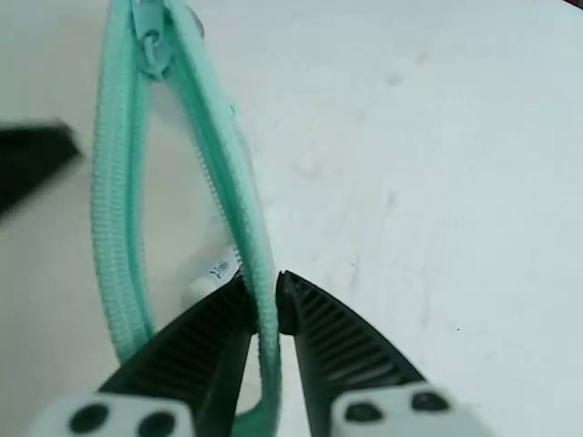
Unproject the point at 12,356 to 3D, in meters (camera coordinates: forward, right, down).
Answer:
(0.272, -0.191, 0.091)

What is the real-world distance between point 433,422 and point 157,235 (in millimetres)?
258

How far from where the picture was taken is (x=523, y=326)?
330 millimetres

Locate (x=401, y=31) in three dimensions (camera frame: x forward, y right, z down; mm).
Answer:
(345, 84, -157)

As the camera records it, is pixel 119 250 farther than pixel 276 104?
No

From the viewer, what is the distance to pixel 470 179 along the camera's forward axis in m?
0.338

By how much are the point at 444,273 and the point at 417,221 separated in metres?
0.046

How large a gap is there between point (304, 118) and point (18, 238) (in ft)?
0.726

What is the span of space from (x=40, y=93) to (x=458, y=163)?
0.324m

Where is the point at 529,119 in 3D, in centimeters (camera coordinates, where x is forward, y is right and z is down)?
(35.2, 19.6, -8.5)

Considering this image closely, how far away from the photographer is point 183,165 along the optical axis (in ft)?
1.002

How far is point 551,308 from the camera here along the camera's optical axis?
1.102 feet

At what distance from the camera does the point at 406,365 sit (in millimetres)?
92

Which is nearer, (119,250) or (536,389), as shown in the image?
(119,250)

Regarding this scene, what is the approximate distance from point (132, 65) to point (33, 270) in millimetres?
230

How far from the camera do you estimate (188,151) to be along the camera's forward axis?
307 mm

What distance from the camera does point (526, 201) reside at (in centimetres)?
34.3

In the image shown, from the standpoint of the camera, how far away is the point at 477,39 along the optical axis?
35.4cm

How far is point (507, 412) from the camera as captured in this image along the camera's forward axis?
319 mm

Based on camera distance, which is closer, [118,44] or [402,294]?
[118,44]

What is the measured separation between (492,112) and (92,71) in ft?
1.047
